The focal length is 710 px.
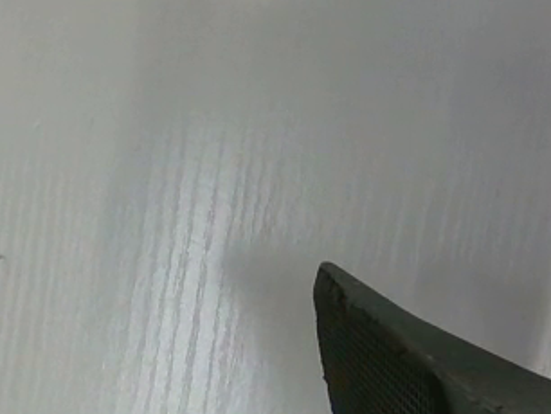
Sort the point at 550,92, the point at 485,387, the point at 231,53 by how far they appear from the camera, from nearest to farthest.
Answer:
the point at 485,387
the point at 550,92
the point at 231,53

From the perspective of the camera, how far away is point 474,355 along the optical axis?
0.333ft

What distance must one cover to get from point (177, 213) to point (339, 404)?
9.4cm

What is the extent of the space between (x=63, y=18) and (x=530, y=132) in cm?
14.4

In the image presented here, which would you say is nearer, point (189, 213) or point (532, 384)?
point (532, 384)

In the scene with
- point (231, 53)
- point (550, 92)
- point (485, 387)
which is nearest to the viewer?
point (485, 387)

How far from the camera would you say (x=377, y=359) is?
11.2cm

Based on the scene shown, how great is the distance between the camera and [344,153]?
0.654 ft

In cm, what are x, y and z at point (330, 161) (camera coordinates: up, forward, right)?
(1.3, 20.0, 1.5)

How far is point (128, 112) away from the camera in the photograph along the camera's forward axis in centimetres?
21.7

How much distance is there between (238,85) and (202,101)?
12mm

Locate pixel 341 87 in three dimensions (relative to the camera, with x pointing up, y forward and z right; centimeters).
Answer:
(3.3, 20.0, 1.8)

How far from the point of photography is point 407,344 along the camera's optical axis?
0.337 feet

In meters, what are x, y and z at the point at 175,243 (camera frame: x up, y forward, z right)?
(-0.011, 0.212, -0.030)

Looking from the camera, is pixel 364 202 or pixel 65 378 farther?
pixel 65 378

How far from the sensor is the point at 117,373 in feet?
0.705

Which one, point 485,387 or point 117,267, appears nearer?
point 485,387

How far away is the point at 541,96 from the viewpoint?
0.187 metres

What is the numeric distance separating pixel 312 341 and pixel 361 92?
70 mm

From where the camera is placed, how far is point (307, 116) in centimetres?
20.2

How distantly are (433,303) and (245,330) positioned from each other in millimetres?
52

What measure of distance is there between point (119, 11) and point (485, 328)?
0.141 metres

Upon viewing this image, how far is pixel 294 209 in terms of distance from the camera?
0.202m
